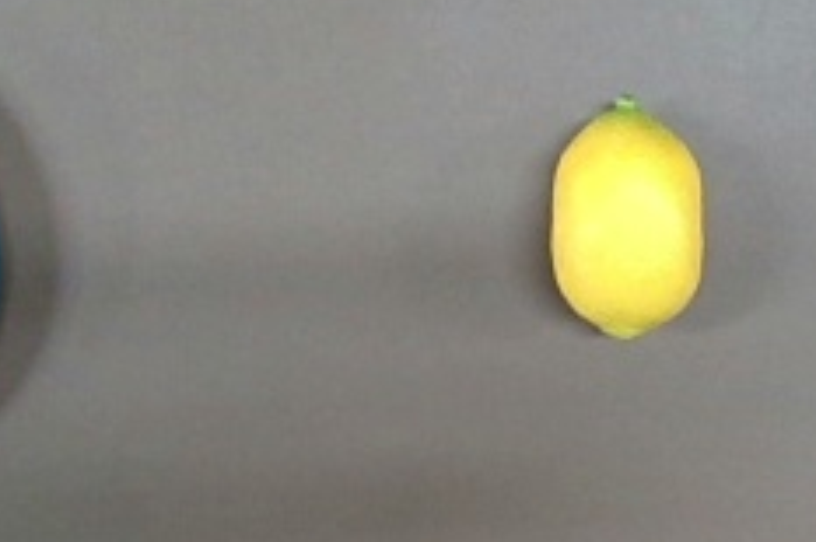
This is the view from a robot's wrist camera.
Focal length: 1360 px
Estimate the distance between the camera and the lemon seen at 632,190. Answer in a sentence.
The lemon seen at 632,190 sits about 49.5 cm away.
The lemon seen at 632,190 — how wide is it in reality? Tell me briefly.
Maybe 5.6 cm.
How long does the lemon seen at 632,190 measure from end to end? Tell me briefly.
Probably 9.1 cm.
